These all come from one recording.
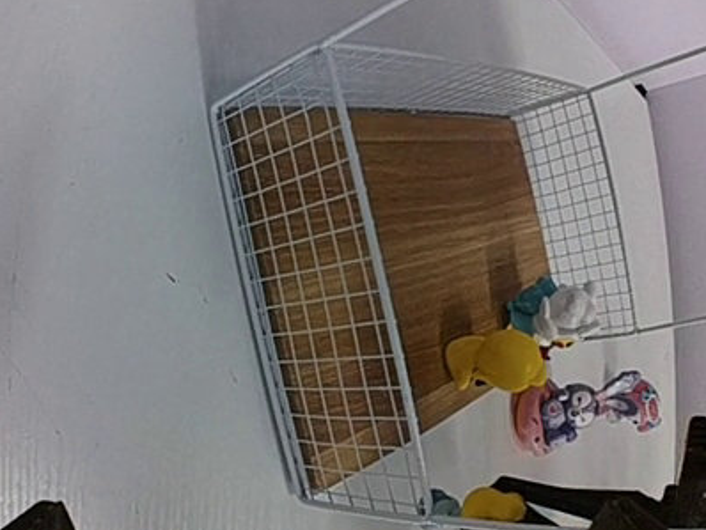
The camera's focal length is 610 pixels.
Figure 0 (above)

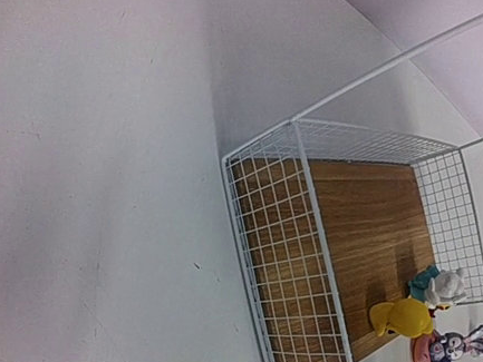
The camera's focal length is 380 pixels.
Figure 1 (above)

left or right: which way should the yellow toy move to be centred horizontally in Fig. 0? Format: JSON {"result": "left"}
